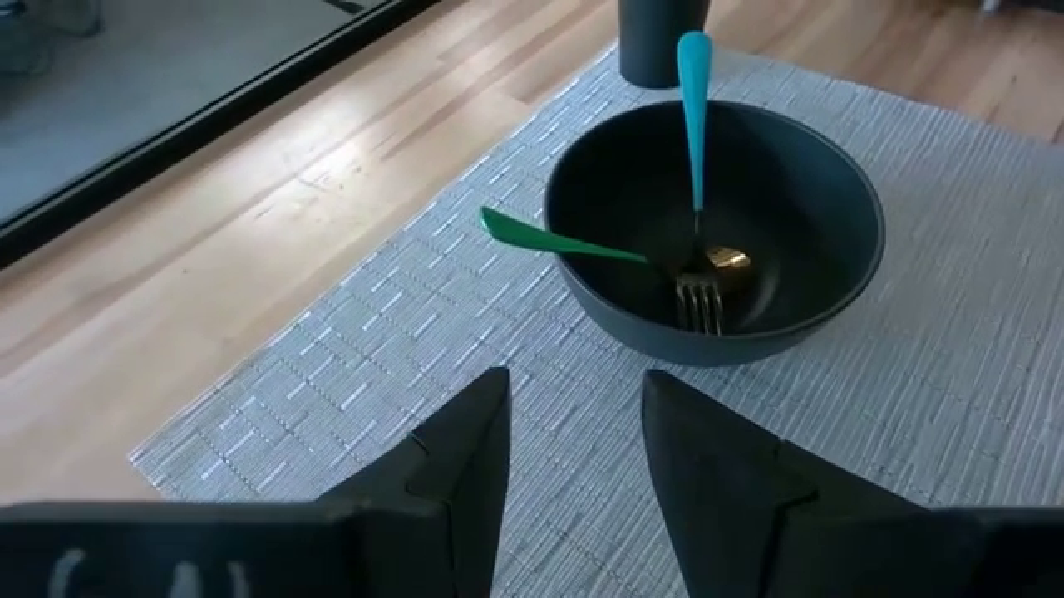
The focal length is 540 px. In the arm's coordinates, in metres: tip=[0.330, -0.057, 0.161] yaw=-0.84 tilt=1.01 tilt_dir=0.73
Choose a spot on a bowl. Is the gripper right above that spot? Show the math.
Bowl: at (792, 200)
Spot straight below the gripper: (563, 567)
Offset right in the image ≈ 0.126 m
Offset up in the image ≈ 0.165 m
Image right, in the arm's axes = (cos(yaw), sin(yaw)) = (cos(-0.84), sin(-0.84)) = (0.667, -0.745)
Image up, in the arm's axes = (-sin(yaw), cos(yaw)) = (0.745, 0.667)
Move = offset right · image right + offset up · image up = 0.126 · (0.667, -0.745) + 0.165 · (0.745, 0.667) = (0.207, 0.016) m
Goal = tip + move = (0.330, -0.057) + (0.207, 0.016) = (0.537, -0.041) m
Distance to move = √(0.207² + 0.016²) = 0.208 m
Lined up (within 0.02 m)? 0.208 ≥ 0.02, so no
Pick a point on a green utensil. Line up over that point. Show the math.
Green utensil: at (516, 233)
Spot straight below the gripper: (563, 567)
Offset right in the image ≈ -0.018 m
Offset up in the image ≈ 0.106 m
Image right, in the arm's axes = (cos(yaw), sin(yaw)) = (cos(-0.84), sin(-0.84)) = (0.667, -0.745)
Image up, in the arm's axes = (-sin(yaw), cos(yaw)) = (0.745, 0.667)
Move = offset right · image right + offset up · image up = -0.018 · (0.667, -0.745) + 0.106 · (0.745, 0.667) = (0.067, 0.084) m
Goal = tip + move = (0.330, -0.057) + (0.067, 0.084) = (0.397, 0.027) m
Distance to move = √(0.067² + 0.084²) = 0.107 m
Lined up before moving (within 0.02 m)? 0.107 ≥ 0.02, so no
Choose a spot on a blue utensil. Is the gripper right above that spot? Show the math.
Blue utensil: at (695, 47)
Spot straight below the gripper: (563, 567)
Offset right in the image ≈ 0.074 m
Offset up in the image ≈ 0.226 m
Image right, in the arm's axes = (cos(yaw), sin(yaw)) = (cos(-0.84), sin(-0.84)) = (0.667, -0.745)
Image up, in the arm's axes = (-sin(yaw), cos(yaw)) = (0.745, 0.667)
Move = offset right · image right + offset up · image up = 0.074 · (0.667, -0.745) + 0.226 · (0.745, 0.667) = (0.218, 0.096) m
Goal = tip + move = (0.330, -0.057) + (0.218, 0.096) = (0.548, 0.039) m
Distance to move = √(0.218² + 0.096²) = 0.238 m
Lined up (within 0.02 m)? 0.238 ≥ 0.02, so no
